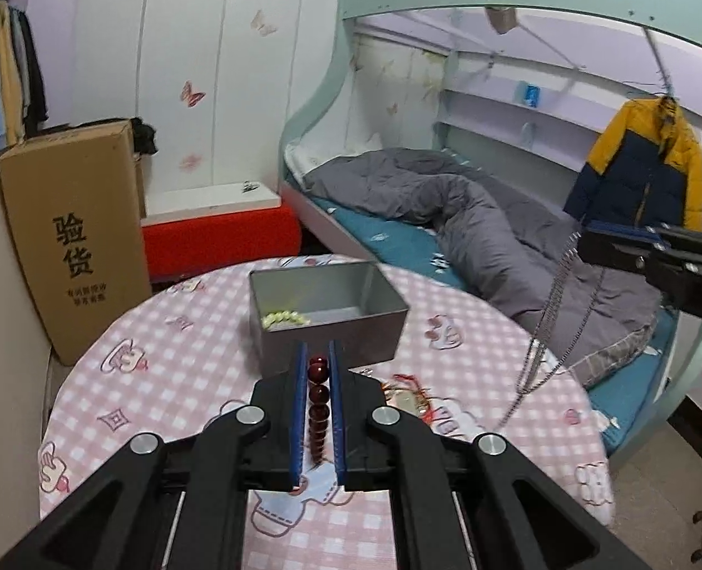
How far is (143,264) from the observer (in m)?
1.01

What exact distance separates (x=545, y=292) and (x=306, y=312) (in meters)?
0.68

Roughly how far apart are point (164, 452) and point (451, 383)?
1.055 feet

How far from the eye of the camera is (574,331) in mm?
694

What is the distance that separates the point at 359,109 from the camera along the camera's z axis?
1852 millimetres

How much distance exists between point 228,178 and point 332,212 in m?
0.66

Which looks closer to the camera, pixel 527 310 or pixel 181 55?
pixel 527 310

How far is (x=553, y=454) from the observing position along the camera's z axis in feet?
0.88

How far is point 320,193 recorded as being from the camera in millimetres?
1545

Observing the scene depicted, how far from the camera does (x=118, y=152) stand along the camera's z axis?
2.489 feet

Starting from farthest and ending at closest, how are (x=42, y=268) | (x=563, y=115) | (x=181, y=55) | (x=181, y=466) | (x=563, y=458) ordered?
(x=563, y=115) > (x=181, y=55) > (x=42, y=268) > (x=563, y=458) > (x=181, y=466)

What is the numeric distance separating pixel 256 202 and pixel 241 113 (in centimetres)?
49.7

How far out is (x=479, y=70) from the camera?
1.82 m

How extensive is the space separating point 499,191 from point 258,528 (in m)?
1.58

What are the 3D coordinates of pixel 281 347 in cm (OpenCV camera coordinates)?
(-6.0, 5.5, 29.3)

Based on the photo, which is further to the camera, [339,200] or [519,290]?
[339,200]

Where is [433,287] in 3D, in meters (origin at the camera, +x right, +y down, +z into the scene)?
(0.122, 0.004, 0.497)

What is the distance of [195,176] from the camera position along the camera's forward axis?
1573 mm

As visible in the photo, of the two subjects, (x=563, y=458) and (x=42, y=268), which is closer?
(x=563, y=458)

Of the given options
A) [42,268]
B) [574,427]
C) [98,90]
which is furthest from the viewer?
[98,90]

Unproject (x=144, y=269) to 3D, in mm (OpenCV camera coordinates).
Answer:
(-710, -46, 1038)

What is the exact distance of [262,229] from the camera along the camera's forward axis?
1.56 metres

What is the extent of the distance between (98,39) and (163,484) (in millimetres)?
1767
